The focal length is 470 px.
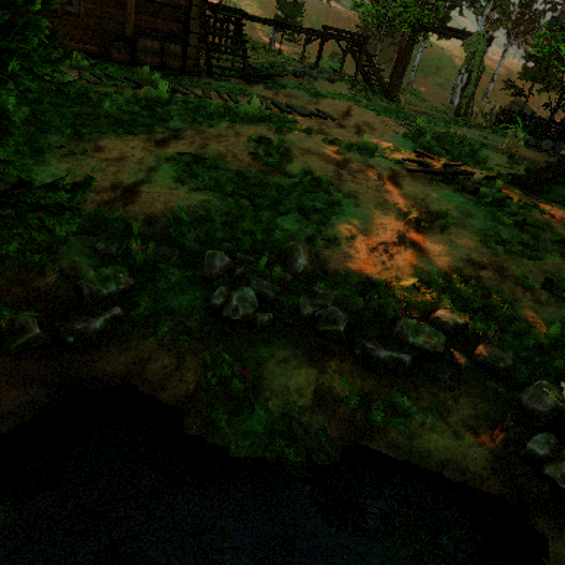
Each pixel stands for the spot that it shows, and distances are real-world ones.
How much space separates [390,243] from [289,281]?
2394 millimetres

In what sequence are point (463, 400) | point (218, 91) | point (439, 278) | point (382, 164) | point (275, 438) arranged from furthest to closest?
point (218, 91) > point (382, 164) > point (439, 278) > point (463, 400) > point (275, 438)

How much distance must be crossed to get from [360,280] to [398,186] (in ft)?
11.3

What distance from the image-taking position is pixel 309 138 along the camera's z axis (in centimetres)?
1057

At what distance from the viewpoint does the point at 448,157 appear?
11.6 metres

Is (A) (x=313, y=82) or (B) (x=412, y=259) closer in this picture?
(B) (x=412, y=259)

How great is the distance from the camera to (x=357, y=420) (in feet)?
13.7

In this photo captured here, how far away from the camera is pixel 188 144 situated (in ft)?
28.3

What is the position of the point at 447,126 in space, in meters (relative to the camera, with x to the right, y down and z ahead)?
(5.87, -5.54, 17.51)

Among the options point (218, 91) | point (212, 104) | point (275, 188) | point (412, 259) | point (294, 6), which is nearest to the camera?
point (412, 259)

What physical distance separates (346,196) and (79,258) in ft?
15.2

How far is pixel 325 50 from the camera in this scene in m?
43.5

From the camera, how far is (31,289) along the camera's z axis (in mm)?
4445

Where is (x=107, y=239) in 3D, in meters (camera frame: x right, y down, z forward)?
(-2.00, -0.49, 5.28)

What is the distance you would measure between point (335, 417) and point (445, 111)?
23.7 meters

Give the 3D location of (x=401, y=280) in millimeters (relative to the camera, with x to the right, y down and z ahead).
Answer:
(1539, -16, 6183)

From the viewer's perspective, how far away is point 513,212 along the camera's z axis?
8022 millimetres

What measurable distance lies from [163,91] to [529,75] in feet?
99.5

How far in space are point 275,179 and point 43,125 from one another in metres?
3.99

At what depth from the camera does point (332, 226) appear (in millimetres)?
7086

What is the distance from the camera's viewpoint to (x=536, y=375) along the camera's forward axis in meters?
5.09

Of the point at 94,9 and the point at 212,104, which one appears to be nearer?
the point at 212,104

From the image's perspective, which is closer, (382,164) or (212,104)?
(382,164)
